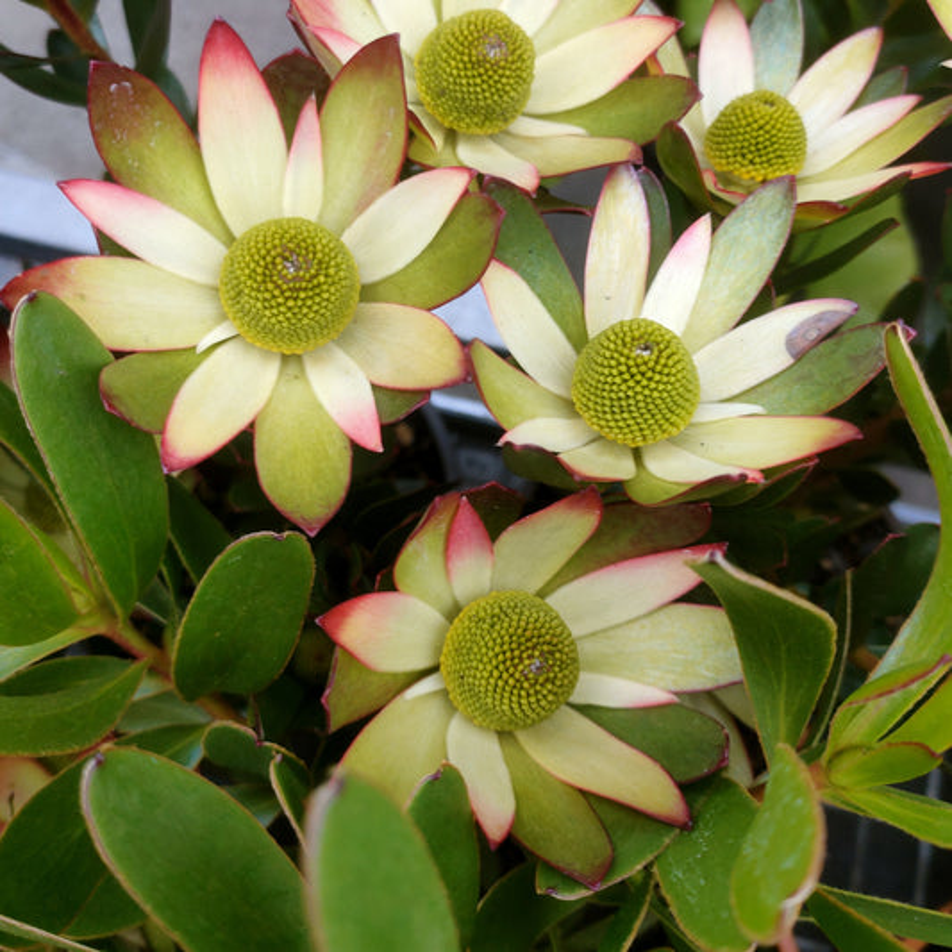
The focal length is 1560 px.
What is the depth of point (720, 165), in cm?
27.4
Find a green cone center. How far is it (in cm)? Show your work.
Location: (290, 284)
Endpoints: (222, 274), (358, 297)
Size in the image = sqrt((358 - 222)^2 + (297 - 274)^2) = 138 px
Physical size: about 2.1 cm
Depth = focal length * physical size / size in the image = 1560 * 2.1 / 138 = 23.7 cm
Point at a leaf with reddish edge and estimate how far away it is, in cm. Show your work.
Location: (90, 449)
Endpoints: (33, 299), (143, 588)
Size in the image = sqrt((143 - 33)^2 + (588 - 299)^2) = 309 px
Physical size: about 4.4 cm
Depth = focal length * physical size / size in the image = 1560 * 4.4 / 309 = 22.2 cm
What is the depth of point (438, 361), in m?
0.229
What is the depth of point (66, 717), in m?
0.220
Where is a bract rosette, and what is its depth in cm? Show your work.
Location: (531, 672)
Endpoints: (327, 633), (738, 679)
Size in the image = sqrt((738 - 327)^2 + (679 - 633)^2) = 414 px
Physical size: about 6.1 cm
Depth = focal length * physical size / size in the image = 1560 * 6.1 / 414 = 23.0 cm
